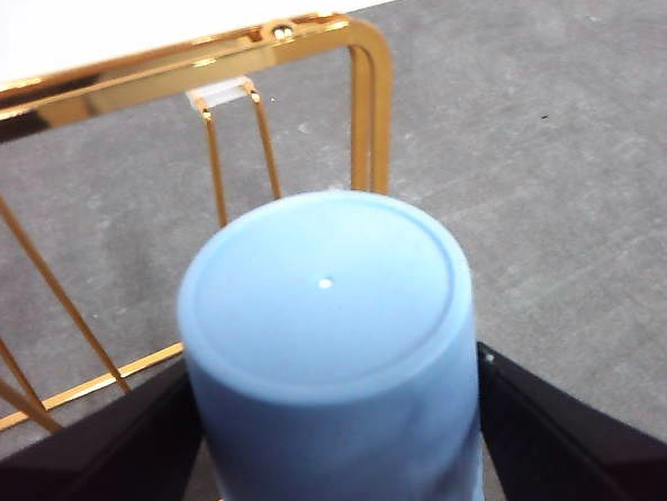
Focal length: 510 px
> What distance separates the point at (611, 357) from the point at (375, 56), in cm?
21.0
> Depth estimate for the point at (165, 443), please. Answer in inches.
4.1
